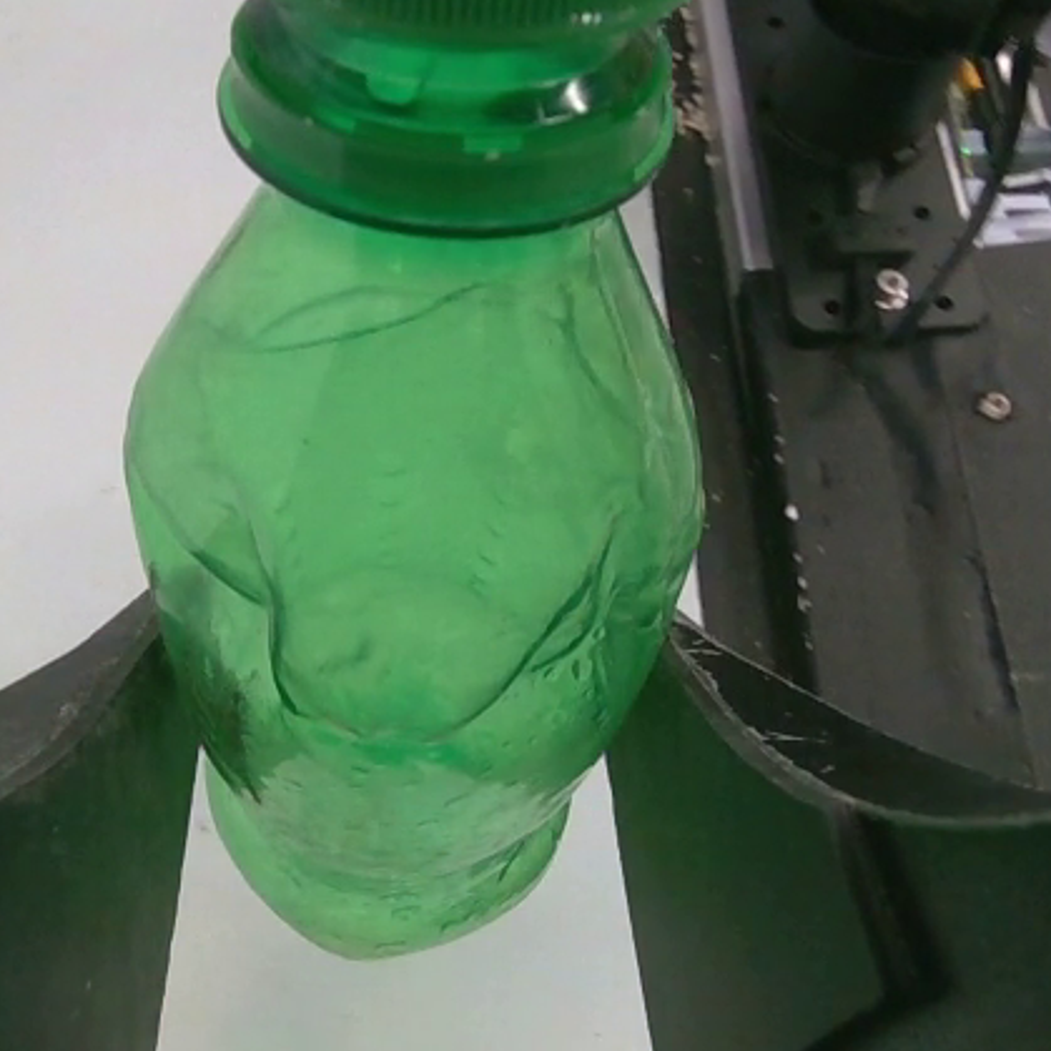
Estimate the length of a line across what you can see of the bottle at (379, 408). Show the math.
Real size ≈ 5.5 cm
Edge pixels: (135, 403), (691, 416)
Size in pixels = sqrt((691 - 135)^2 + (416 - 403)^2) = 556 px
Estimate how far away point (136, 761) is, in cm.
10.6
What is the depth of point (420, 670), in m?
0.088
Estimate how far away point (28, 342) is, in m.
0.386
